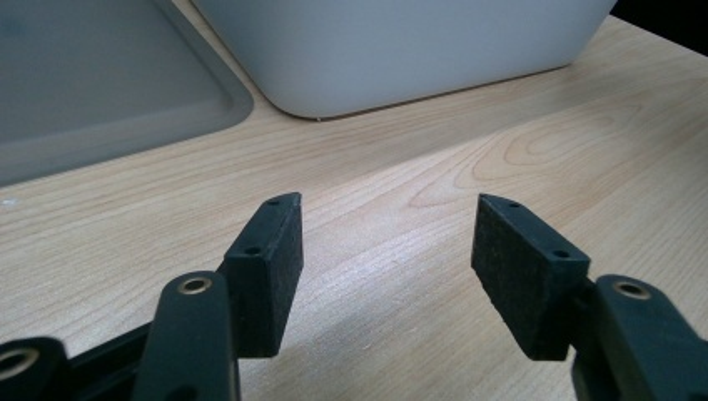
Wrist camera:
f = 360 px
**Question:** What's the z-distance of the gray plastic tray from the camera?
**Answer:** Somewhere near 18.8 centimetres.

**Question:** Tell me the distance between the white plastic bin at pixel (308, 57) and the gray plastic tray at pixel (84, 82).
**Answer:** The distance is about 12.0 centimetres.

